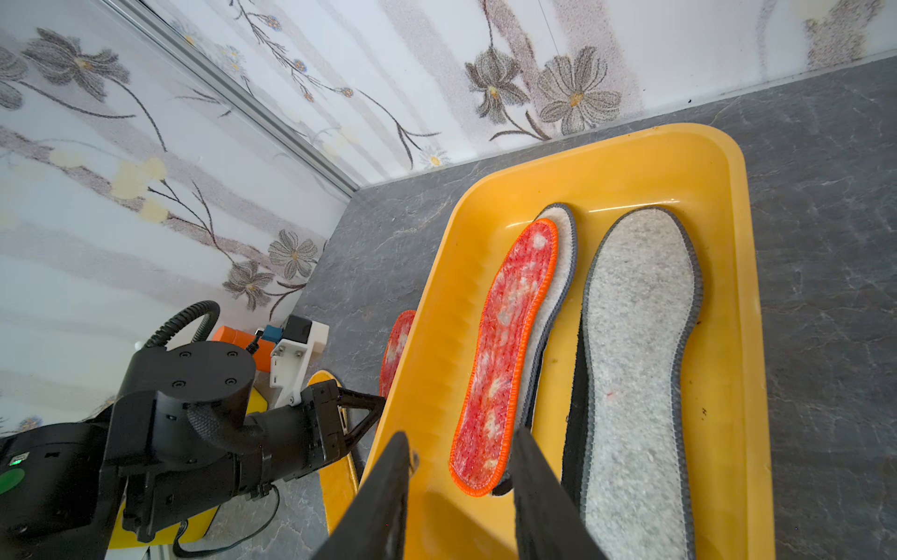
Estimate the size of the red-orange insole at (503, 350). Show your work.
True size ≈ 24.0 cm
Edges: (468, 493), (535, 221)
Size in pixels = √((535 - 468)² + (493 - 221)²) = 280 px
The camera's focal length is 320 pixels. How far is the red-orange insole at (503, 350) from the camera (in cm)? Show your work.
Distance from the camera = focal length × true size / size in pixels = 320 × 24.0 / 280 = 27.4 cm
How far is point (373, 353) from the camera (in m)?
0.46
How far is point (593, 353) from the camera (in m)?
0.24
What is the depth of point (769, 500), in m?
0.13
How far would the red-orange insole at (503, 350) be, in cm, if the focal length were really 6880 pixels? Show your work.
Distance from the camera = focal length × true size / size in pixels = 6880 × 24.0 / 280 = 589.7 cm
